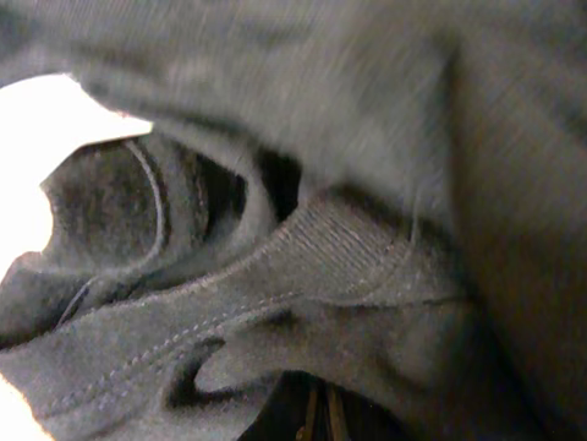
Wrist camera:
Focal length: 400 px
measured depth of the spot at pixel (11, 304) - 12.9 cm
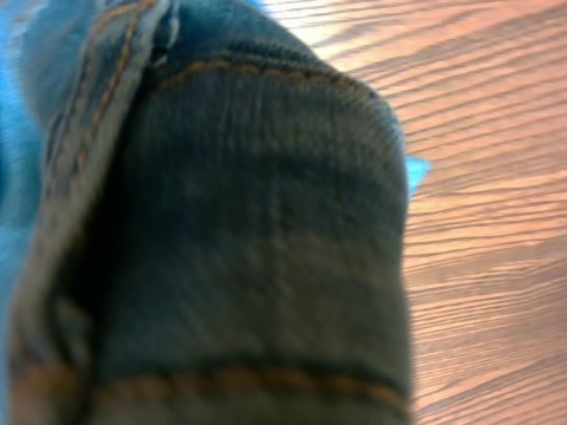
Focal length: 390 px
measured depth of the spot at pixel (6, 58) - 20.3 cm
